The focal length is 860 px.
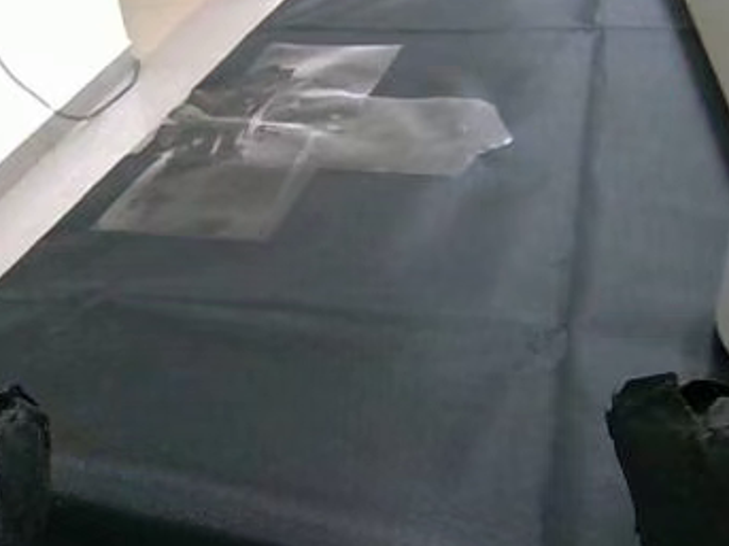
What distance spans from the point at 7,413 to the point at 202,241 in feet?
0.511

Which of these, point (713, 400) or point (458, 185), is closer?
point (713, 400)

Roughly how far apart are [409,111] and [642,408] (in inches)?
9.16

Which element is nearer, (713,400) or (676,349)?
(713,400)

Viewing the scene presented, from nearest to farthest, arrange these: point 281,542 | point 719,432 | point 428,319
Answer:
point 719,432 → point 281,542 → point 428,319

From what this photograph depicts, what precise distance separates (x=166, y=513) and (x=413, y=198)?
13.4 cm

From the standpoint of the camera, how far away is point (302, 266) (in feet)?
0.757

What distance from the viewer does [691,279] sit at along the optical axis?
21.8 centimetres

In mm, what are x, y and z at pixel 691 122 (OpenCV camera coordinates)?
(104, -48, 296)

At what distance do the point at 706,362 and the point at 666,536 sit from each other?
105mm

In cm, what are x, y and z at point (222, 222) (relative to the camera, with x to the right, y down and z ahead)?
(-4.3, -1.5, 25.3)

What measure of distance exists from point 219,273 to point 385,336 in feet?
0.176

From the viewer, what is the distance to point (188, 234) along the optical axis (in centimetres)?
24.7

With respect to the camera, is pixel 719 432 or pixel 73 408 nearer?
pixel 719 432

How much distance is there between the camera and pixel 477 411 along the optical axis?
0.179 metres

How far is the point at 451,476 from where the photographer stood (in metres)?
0.163

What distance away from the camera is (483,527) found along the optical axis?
0.500 feet

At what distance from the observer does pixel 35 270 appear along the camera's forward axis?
0.228m

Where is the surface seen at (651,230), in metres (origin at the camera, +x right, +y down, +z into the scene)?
(0.074, -0.011, 0.238)

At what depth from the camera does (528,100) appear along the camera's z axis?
0.318m

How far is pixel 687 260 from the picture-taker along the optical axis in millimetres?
226

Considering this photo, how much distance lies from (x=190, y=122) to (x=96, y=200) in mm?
63

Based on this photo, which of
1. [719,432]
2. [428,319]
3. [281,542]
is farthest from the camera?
[428,319]
